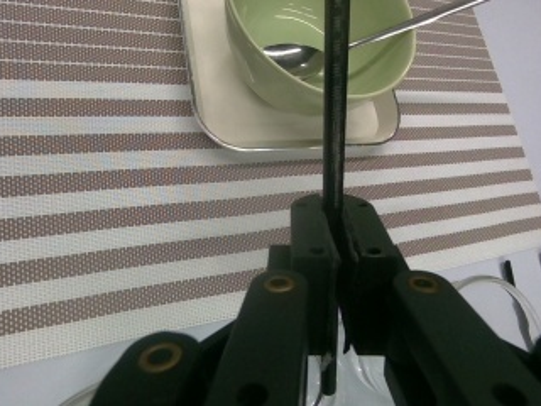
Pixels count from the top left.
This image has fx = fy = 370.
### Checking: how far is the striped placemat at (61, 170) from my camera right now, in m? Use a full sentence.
Seen from the camera, the striped placemat at (61, 170) lies at a depth of 0.208 m.

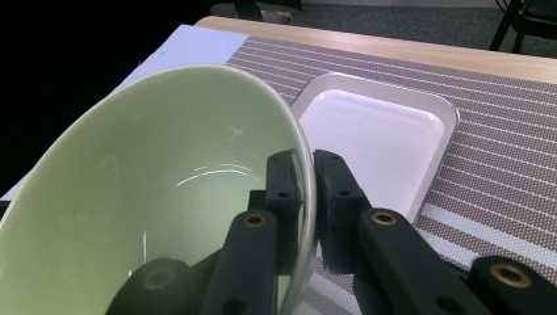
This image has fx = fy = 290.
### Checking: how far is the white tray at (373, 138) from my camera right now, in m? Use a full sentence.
Seen from the camera, the white tray at (373, 138) lies at a depth of 0.272 m.

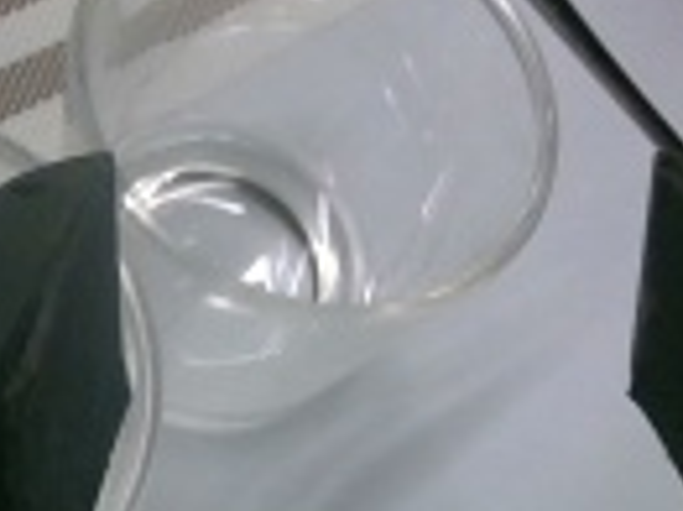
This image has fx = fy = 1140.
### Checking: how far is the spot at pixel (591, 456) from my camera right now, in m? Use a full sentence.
Seen from the camera, the spot at pixel (591, 456) lies at a depth of 0.251 m.

